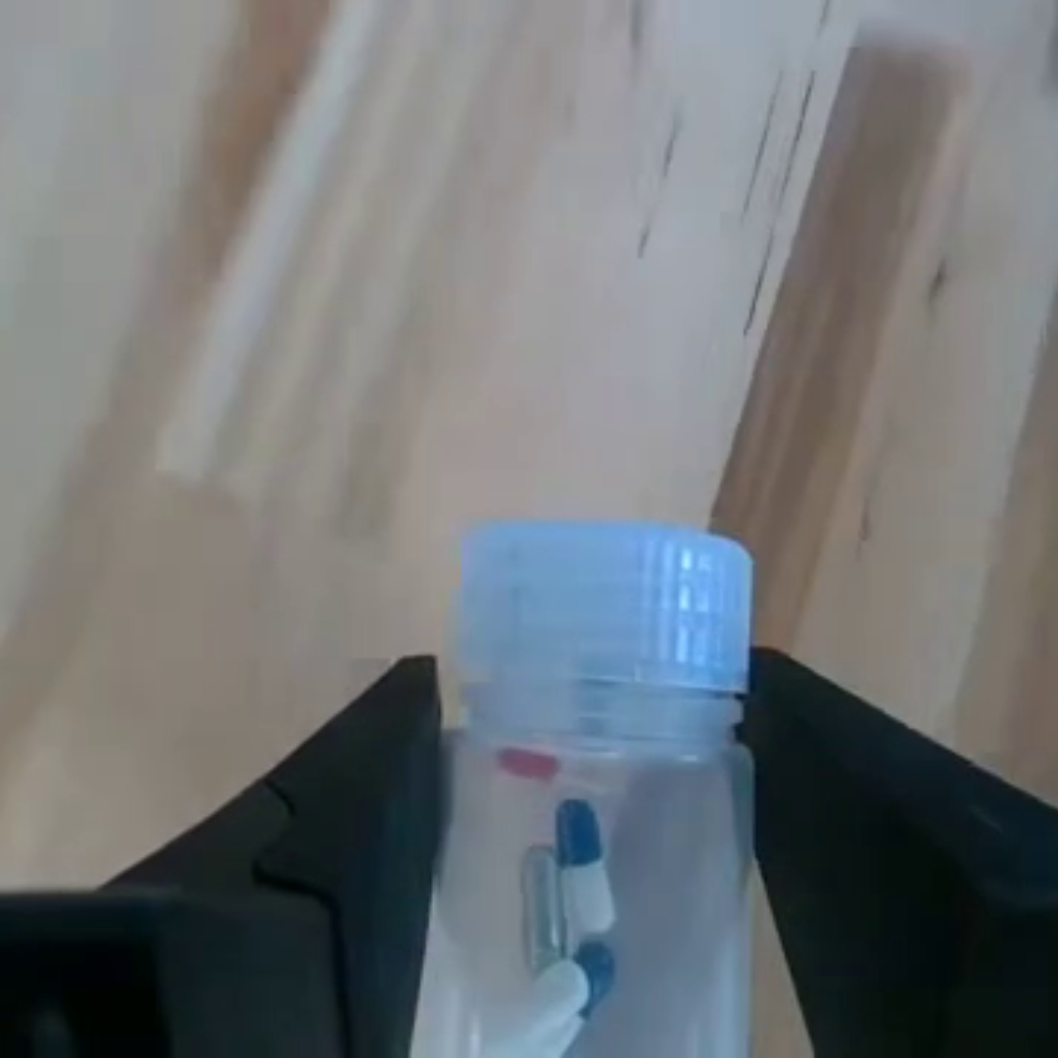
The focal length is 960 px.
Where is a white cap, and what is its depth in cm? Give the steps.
Pixel: (598, 601)
Edges: (463, 600), (751, 610)
Span in the image = √((751 − 463)² + (610 − 600)²) = 288 px
True span ≈ 3.1 cm
Depth = focal length × true span ÷ span in the image = 960 × 3.1 ÷ 288 = 10.3 cm
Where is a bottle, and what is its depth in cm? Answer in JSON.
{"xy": [586, 938], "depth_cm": 9.7}
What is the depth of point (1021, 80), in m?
0.17
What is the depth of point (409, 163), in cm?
16.1
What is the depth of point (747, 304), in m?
0.16
